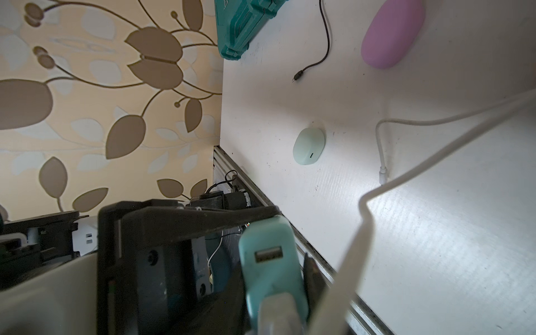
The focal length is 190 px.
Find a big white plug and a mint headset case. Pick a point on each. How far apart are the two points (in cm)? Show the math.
Big white plug: pixel (275, 313), depth ~ 6.9 cm
Mint headset case: pixel (309, 146), depth ~ 28.2 cm
Difference in the image plane ~ 9.3 cm
Depth difference = 28.2 - 6.9 = 21.3 cm
Total distance = sqrt(difference in the image plane**2 + depth difference**2) = sqrt(9.3**2 + 21.3**2) = 23.2 cm
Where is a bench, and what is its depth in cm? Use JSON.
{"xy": [435, 232], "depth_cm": 18.1}
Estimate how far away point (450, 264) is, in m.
0.174
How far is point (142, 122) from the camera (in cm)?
58.7
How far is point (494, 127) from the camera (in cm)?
14.5
